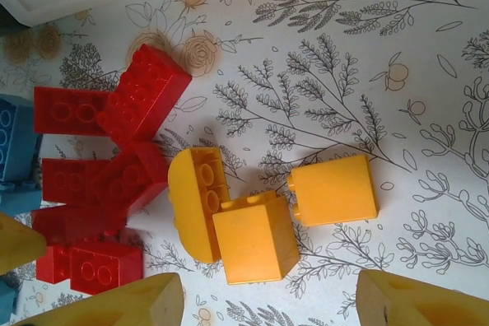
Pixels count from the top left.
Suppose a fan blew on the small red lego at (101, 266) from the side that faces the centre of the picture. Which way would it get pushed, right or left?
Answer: left
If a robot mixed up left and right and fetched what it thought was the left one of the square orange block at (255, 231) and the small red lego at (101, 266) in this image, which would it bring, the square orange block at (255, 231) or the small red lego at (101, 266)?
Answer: the square orange block
